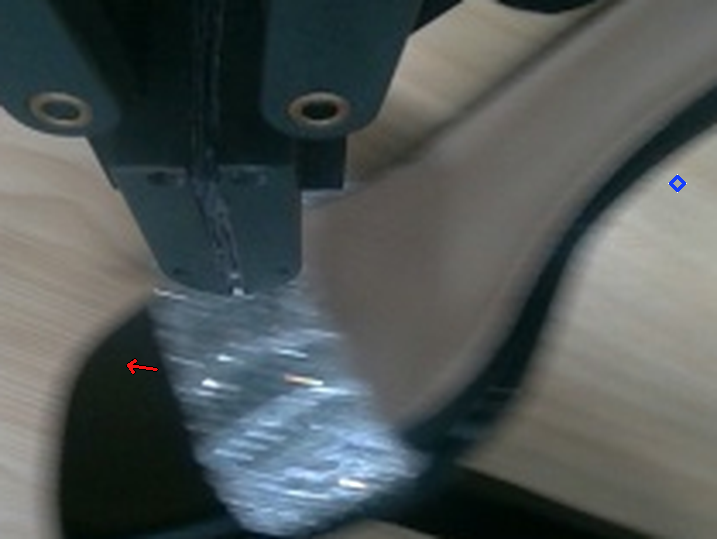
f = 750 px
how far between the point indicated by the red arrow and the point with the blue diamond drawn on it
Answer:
My estimate is 16.6 cm.
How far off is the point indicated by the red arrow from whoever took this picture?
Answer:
The point indicated by the red arrow sits about 17.6 cm away.
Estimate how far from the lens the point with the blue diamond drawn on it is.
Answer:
Its depth is about 22.9 cm.
